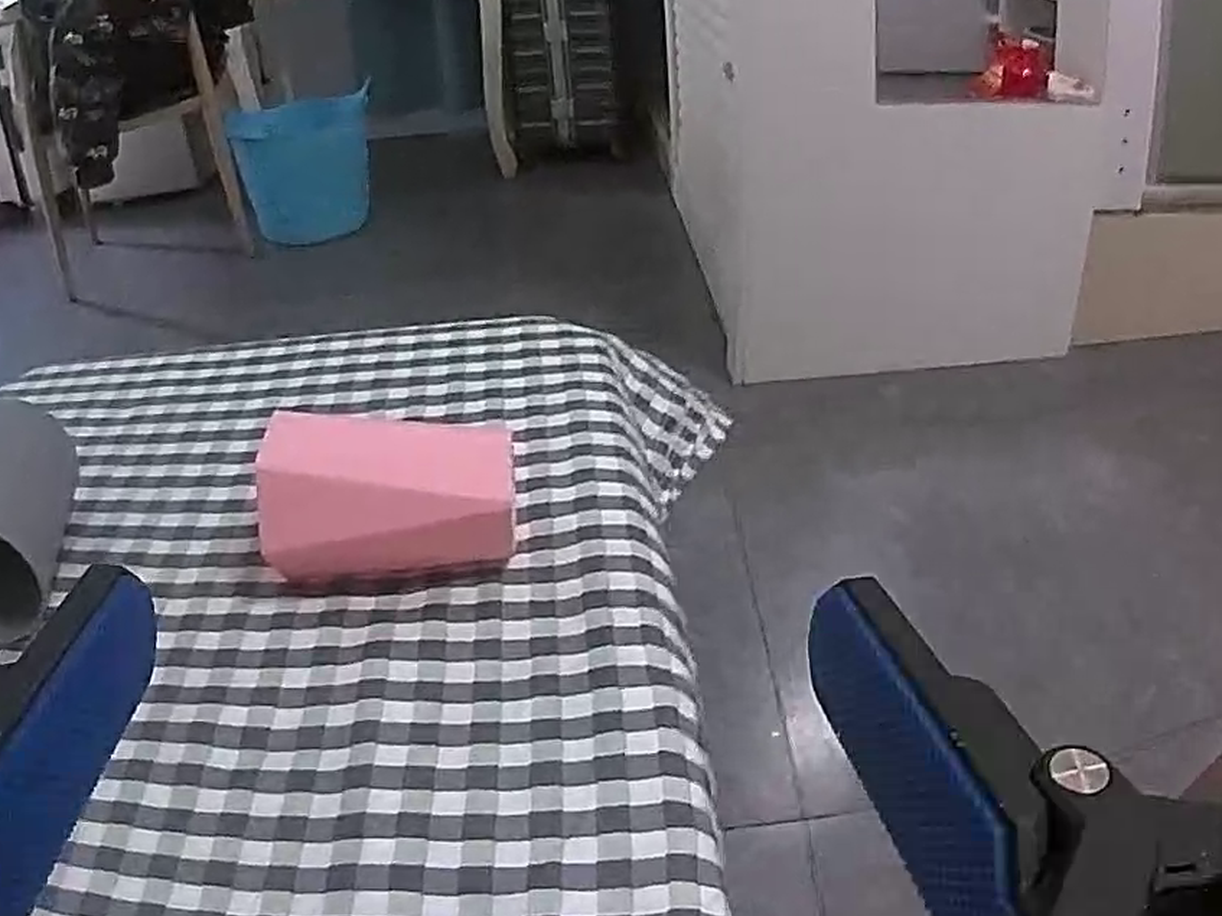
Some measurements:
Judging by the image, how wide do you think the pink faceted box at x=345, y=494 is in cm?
Roughly 6.1 cm.
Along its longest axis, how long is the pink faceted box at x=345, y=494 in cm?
My estimate is 9.7 cm.
